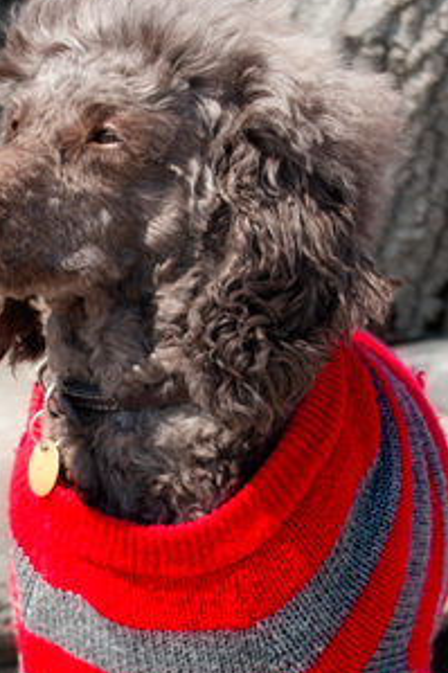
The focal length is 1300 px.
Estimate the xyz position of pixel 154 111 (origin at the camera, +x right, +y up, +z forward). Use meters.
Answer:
(-0.10, 0.33, 1.95)

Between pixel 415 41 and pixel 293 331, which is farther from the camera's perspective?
pixel 415 41

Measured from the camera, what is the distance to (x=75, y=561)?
200 cm

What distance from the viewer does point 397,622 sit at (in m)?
2.13

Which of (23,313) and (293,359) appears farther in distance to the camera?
(23,313)

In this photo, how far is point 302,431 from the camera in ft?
6.62

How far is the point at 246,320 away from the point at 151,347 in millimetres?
188

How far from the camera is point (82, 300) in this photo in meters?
2.02

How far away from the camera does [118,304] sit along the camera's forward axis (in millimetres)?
1997

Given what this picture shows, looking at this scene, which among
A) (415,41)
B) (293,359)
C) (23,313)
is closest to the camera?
(293,359)

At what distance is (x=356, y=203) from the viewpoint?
1.97 m

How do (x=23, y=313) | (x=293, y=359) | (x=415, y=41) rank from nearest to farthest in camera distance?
(x=293, y=359), (x=23, y=313), (x=415, y=41)

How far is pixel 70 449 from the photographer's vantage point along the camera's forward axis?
2.08 metres

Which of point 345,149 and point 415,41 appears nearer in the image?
point 345,149

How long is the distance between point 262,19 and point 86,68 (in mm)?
313

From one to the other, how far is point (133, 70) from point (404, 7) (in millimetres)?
1975

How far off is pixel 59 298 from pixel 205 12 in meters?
0.49

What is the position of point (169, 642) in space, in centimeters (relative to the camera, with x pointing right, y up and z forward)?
(-8, -47, 195)

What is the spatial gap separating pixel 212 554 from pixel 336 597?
0.22 m

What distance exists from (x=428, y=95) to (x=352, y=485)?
6.85 ft

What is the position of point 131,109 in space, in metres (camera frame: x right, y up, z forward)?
(-0.14, 0.33, 1.94)

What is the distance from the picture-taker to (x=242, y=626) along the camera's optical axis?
6.37 ft

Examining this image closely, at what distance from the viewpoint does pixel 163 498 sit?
2.02 meters
